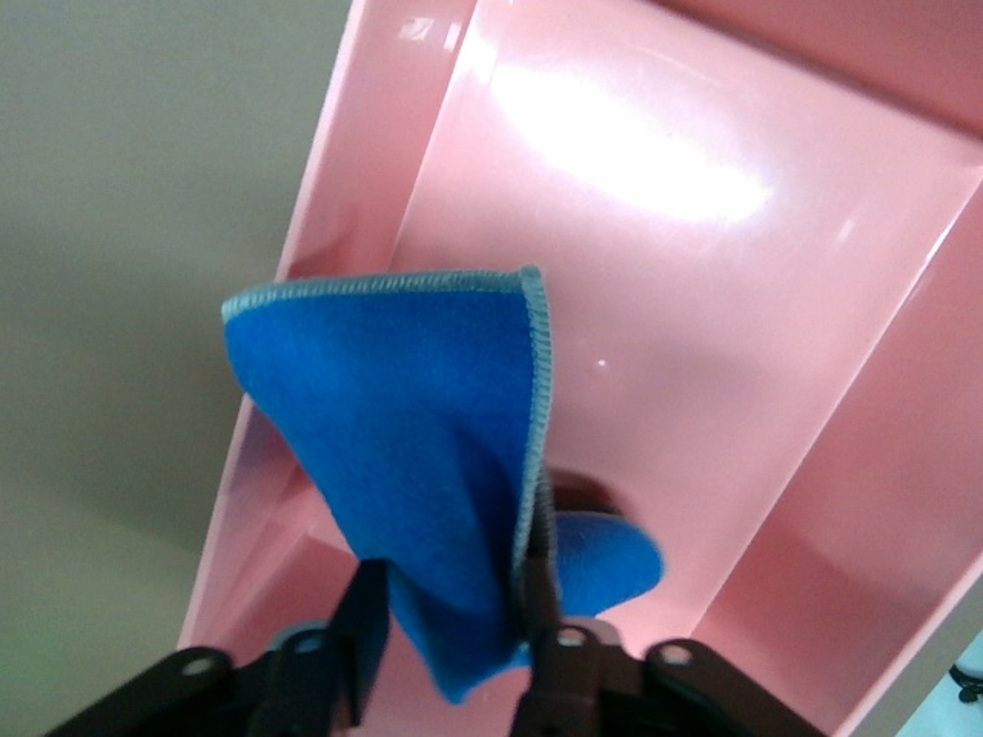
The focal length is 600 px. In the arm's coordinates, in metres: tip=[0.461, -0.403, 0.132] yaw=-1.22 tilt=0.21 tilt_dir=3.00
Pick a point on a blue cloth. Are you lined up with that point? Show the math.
Blue cloth: at (400, 415)
Where the gripper would land: (456, 587)
Offset right in the image ≈ -0.012 m
Offset up in the image ≈ 0.051 m
Image right, in the arm's axes = (cos(yaw), sin(yaw)) = (cos(-1.22), sin(-1.22)) = (0.344, -0.939)
Image up, in the arm's axes = (-sin(yaw), cos(yaw)) = (0.939, 0.344)
Move = offset right × image right + offset up × image up = -0.012 × (0.344, -0.939) + 0.051 × (0.939, 0.344) = (0.044, 0.029) m
New position = tip + move = (0.461, -0.403) + (0.044, 0.029) = (0.505, -0.374) m
Length of the move = √(0.044² + 0.029²) = 0.053 m
Lined up (within 0.02 m)? 0.053 ≥ 0.02, so no
